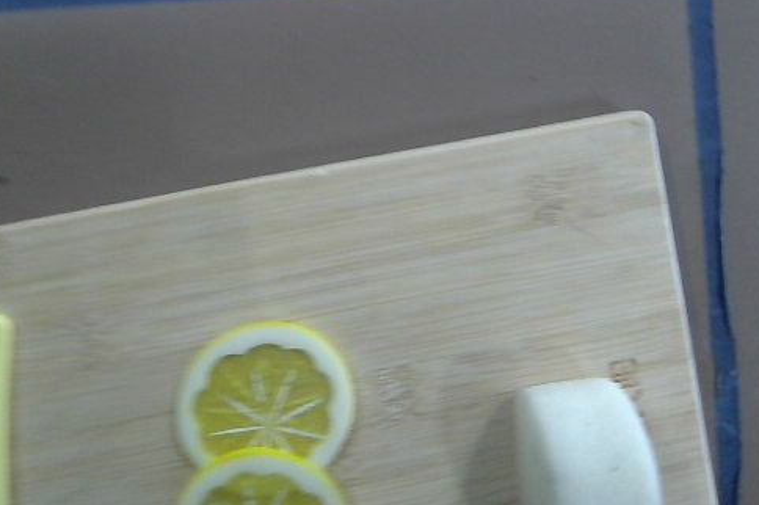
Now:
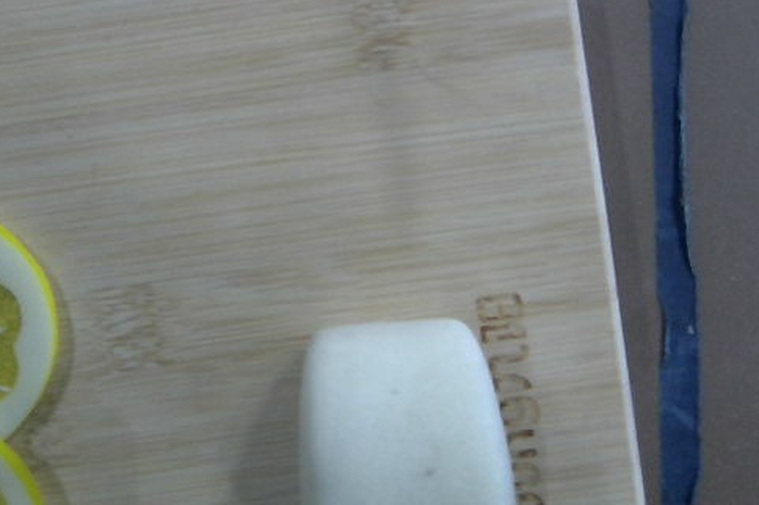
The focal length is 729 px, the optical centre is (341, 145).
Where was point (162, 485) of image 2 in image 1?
[420, 492]
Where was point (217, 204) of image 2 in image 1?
[448, 312]
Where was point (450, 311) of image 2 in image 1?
[595, 371]
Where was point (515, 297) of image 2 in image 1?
[631, 360]
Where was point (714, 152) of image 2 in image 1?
[743, 261]
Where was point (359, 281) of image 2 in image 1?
[538, 356]
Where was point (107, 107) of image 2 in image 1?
[377, 254]
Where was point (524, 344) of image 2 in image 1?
[638, 389]
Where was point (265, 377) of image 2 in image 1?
[482, 419]
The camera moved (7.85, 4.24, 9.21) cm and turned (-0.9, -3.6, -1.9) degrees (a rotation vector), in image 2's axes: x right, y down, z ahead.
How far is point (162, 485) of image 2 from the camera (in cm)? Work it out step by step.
Match in image 1: (420, 492)
Lens distortion: small
With the camera's turn undone = (420, 492) rotated by (0.9, 3.6, 1.9) degrees = (455, 484)
Parallax in x = 455 − 162 = 293 px
Pixels from centre = 455 − 341 = 114 px
Depth = (focal length × move right − pixels from centre × move ahead) / parallax = (729 × 7.85 − 114 × 9.21) / 293 = (5722.65 − 1049.94) / 293 = 4672.71 / 293 = 15.9 cm
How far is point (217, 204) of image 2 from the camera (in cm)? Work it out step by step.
Match in image 1: (448, 312)
Lens distortion: small
With the camera's turn undone = (448, 312) rotated by (0.9, 3.6, 1.9) degrees = (489, 306)
Parallax in x = 489 − 217 = 272 px
Pixels from centre = 489 − 341 = 148 px
Depth = (focal length × move right − pixels from centre × move ahead) / parallax = (729 × 7.85 − 148 × 9.21) / 272 = (5722.65 − 1363.08) / 272 = 4359.57 / 272 = 16.0 cm
